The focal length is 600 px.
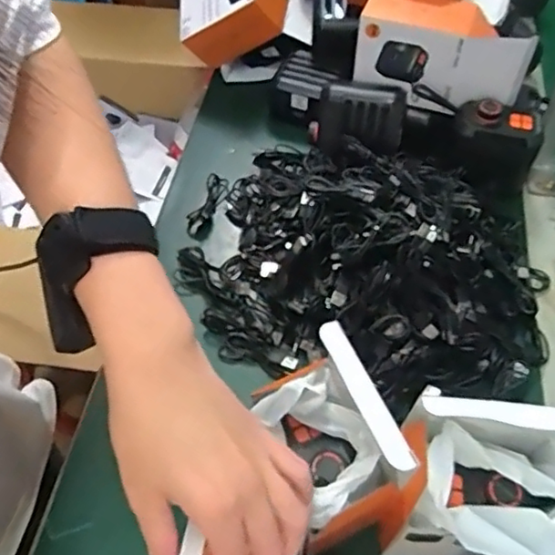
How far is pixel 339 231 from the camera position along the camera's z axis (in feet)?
1.845

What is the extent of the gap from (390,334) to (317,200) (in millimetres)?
148

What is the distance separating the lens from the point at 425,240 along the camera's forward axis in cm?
52.8

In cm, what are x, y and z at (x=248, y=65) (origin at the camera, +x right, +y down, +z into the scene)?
(-3.9, -28.3, 78.6)

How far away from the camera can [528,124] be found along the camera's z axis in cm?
61.2

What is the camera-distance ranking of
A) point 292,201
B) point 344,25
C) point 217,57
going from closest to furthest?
point 292,201, point 344,25, point 217,57

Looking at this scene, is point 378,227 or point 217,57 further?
point 217,57

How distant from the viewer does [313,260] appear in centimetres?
56.3

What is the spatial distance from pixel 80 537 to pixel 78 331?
0.773 feet

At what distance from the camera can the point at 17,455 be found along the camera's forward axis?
1.462 ft

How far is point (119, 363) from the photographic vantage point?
29.7cm

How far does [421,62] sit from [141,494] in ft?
1.693

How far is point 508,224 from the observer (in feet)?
2.010

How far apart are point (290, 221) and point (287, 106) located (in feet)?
0.712

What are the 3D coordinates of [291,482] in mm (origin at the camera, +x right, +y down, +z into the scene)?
(7, 107, 321)

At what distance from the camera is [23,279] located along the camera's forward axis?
1.985 feet

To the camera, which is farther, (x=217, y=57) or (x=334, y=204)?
(x=217, y=57)

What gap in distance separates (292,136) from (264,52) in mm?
129

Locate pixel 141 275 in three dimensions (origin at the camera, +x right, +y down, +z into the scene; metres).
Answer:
(-0.069, -0.001, 0.305)

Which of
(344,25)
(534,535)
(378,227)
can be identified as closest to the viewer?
(534,535)

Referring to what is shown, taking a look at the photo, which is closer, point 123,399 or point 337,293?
point 123,399

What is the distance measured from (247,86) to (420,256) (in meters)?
0.385

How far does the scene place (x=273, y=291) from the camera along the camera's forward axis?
1.857 ft
